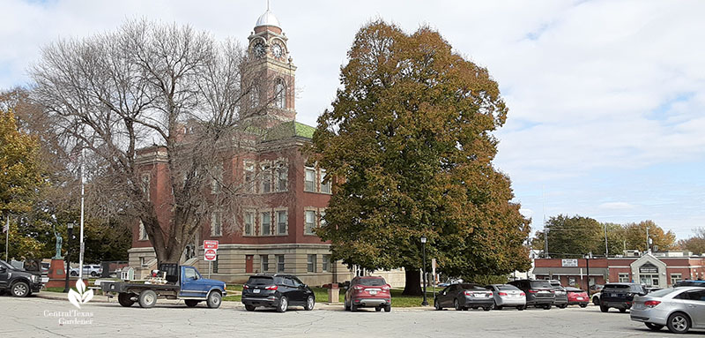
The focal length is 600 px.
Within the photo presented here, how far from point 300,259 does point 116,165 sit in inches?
692

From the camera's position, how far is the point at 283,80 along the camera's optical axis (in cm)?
3903

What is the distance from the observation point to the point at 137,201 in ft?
114

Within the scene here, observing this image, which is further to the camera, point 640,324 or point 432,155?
point 432,155

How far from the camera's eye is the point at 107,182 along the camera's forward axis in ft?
110

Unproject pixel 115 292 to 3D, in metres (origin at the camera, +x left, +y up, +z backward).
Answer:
(10.08, -5.23, -25.38)

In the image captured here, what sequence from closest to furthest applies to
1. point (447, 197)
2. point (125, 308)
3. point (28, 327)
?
point (28, 327)
point (125, 308)
point (447, 197)

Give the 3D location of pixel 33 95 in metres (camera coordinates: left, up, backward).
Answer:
(17.83, 4.08, -33.38)

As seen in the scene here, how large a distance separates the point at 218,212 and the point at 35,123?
36.8 ft

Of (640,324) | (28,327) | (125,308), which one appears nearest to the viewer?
(28,327)

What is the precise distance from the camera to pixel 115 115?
35125mm

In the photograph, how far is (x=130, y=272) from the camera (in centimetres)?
3291

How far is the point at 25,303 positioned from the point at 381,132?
70.4ft

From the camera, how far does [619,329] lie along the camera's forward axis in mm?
19016

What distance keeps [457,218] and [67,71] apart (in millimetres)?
23699

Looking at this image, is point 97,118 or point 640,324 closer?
point 640,324

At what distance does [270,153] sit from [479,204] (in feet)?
60.6

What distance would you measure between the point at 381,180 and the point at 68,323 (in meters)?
20.3

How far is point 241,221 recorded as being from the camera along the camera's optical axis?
157 ft

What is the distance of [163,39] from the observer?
3575 cm

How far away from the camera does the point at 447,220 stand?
35.0 meters

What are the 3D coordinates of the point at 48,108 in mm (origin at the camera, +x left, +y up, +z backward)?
(16750, 3355, -33000)

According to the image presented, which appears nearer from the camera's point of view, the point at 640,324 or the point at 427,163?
the point at 640,324
